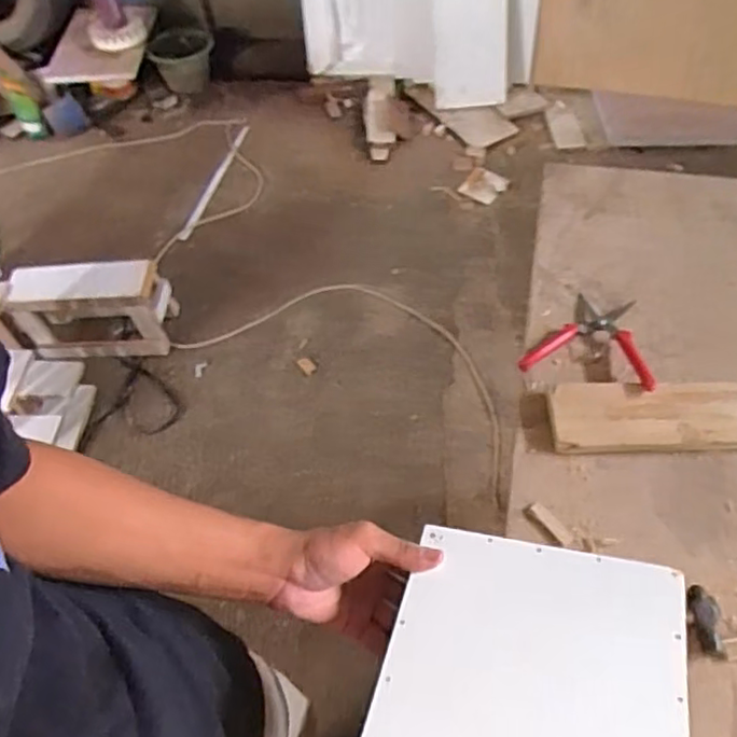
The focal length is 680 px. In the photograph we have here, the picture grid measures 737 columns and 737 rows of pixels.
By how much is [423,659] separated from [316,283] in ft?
5.234

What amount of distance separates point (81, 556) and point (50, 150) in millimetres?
2504

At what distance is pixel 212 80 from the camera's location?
2.558 meters

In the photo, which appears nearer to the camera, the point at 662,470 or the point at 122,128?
the point at 662,470

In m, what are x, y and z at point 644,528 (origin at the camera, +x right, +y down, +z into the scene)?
(0.294, 0.169, 0.724)

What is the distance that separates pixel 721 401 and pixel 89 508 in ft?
2.219

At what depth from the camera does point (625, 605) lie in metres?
0.500

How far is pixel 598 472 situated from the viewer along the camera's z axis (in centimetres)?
76.0

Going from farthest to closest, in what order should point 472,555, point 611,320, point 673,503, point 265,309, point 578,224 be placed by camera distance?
point 265,309 → point 578,224 → point 611,320 → point 673,503 → point 472,555

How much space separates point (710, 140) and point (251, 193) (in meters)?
1.477

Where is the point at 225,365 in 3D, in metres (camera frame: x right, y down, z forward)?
(-0.384, -0.009, 1.812)

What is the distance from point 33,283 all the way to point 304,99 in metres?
1.357

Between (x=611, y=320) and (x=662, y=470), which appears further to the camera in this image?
(x=611, y=320)

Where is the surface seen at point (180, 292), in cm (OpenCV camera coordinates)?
(-57.0, -23.2, 204.1)

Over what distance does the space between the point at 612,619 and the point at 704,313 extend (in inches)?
20.16

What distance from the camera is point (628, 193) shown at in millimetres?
1017

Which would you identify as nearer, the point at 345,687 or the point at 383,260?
the point at 345,687

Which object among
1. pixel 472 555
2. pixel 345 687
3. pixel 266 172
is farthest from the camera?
pixel 266 172

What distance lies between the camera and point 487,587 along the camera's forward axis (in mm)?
524

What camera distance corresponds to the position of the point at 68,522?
1.552 ft

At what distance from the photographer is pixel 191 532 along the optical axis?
50.6cm

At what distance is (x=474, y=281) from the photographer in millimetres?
1955

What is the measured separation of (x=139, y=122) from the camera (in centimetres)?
257.3
